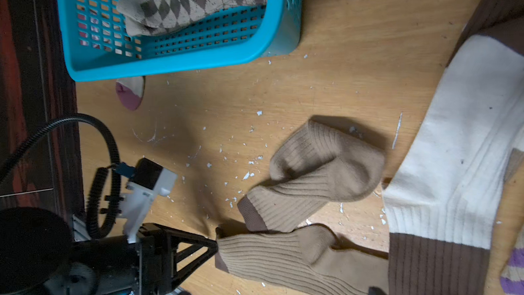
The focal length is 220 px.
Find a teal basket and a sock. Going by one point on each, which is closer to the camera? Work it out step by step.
Teal basket: at (273, 20), depth ≈ 15.3 cm
Sock: at (328, 167), depth ≈ 23.1 cm
Compare the depths: 15.3 < 23.1
Closer: teal basket
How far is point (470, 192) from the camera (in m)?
0.183
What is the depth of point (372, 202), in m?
0.228
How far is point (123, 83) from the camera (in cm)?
41.4
